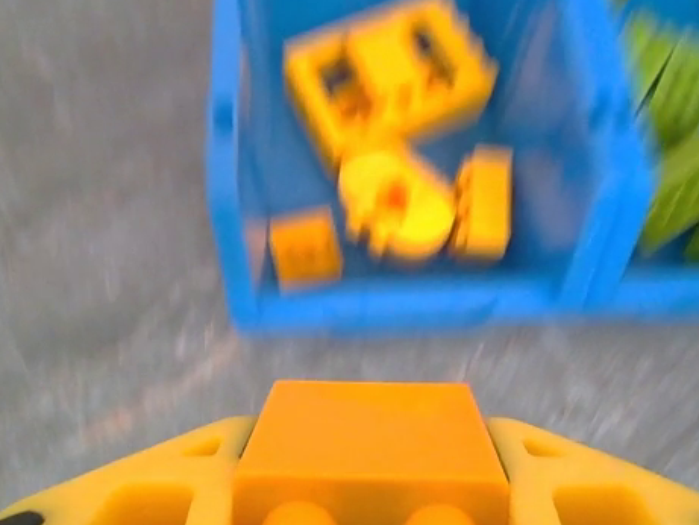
Prompt: From the camera, how far is the translucent blue plastic bin at (385, 305)? Measure in m.
Response: 0.255

Prompt: Tell which is farther away: the small orange studded plastic brick at (370, 449) or the lime green bricks at (696, 176).
Response: lime green bricks

Prompt: how far behind the spot at (601, 25), depth-wise, is the grey worktop at (52, 199)? Measure in m.
Response: 0.088

